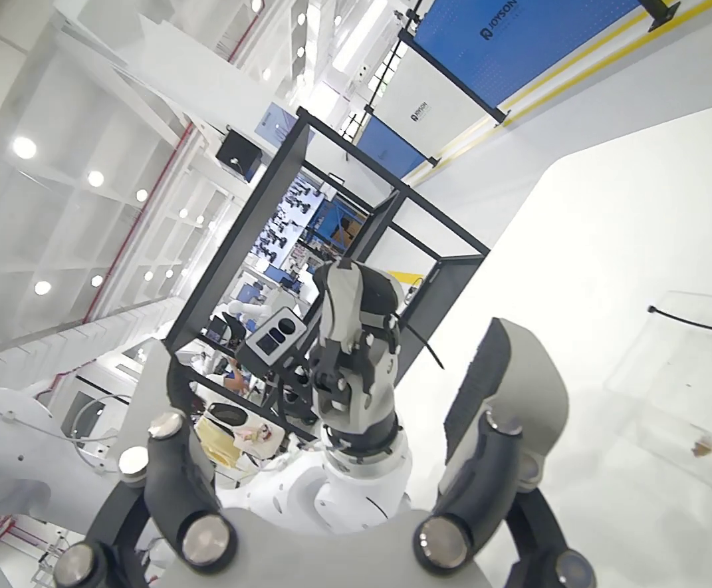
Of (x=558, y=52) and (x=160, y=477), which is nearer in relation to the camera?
(x=160, y=477)

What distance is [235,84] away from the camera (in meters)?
2.28

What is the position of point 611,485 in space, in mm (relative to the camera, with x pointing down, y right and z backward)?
(149, 199, -243)

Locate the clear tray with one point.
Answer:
(691,382)

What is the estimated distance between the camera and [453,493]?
0.07 m

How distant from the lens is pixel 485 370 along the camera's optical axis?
0.304 ft

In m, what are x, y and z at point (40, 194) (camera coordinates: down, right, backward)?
(-0.860, -2.720, -2.504)

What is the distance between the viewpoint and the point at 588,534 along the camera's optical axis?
9.34 inches

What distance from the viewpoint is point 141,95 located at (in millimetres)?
2918

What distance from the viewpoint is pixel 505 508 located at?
0.07 metres

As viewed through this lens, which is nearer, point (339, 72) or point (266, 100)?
point (266, 100)

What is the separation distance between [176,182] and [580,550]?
184.43 inches

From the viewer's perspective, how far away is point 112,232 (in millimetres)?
3659

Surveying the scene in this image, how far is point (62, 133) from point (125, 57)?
972 millimetres

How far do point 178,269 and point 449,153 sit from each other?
4.24m

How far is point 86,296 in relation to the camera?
12.384ft

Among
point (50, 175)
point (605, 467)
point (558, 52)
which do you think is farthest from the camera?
point (50, 175)

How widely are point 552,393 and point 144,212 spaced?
4.74 metres
